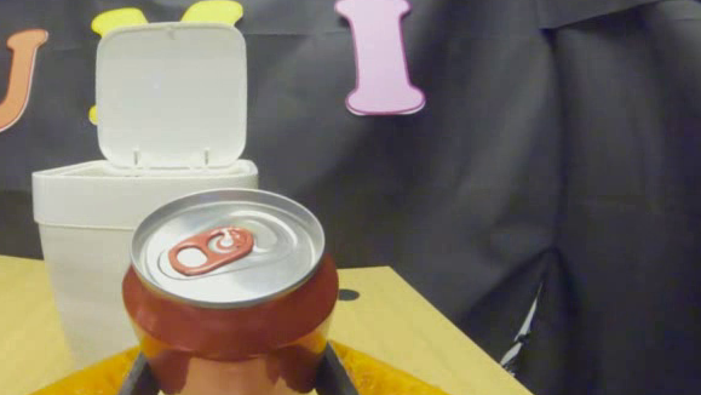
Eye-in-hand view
Question: depth from camera for the point at <223, 284>
Answer: approx. 0.089 m

Question: delta depth the point at <13, 330> vs the point at <248, 212>?
Answer: approx. 0.272 m

Question: please estimate depth for the point at <113, 312>
Answer: approx. 0.273 m

Question: What's the range from the camera to the point at <44, 339>?
Answer: approx. 0.386 m

